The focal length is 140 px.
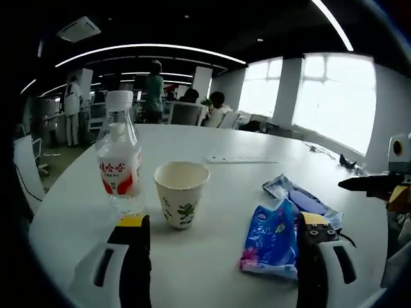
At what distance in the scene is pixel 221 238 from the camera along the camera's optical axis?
0.170 m

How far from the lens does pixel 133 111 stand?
3.641 meters

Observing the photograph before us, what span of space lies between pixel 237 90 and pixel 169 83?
3026mm

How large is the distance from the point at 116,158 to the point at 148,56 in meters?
5.638

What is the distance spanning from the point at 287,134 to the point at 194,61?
4.367 metres

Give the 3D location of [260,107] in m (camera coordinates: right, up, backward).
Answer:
(1.163, 1.401, -3.448)

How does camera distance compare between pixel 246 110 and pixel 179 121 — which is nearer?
pixel 179 121

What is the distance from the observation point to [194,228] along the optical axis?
18.0cm

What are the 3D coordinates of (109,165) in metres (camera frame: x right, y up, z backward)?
(-0.112, -0.007, -0.105)

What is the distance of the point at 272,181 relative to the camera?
316 mm

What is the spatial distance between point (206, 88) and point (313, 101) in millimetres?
4247

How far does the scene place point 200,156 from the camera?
0.443m

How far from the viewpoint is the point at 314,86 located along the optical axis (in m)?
1.939

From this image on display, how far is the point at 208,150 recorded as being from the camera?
0.507 metres

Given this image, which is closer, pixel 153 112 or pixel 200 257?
pixel 200 257

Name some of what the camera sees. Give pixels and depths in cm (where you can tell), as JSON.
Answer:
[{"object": "water bottle", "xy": [119, 154]}, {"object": "paper cup", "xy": [181, 193], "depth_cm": 13.8}, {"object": "blue packet", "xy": [273, 240], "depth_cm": 15.6}]

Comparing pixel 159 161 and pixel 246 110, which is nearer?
pixel 159 161

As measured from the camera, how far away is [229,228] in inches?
7.58
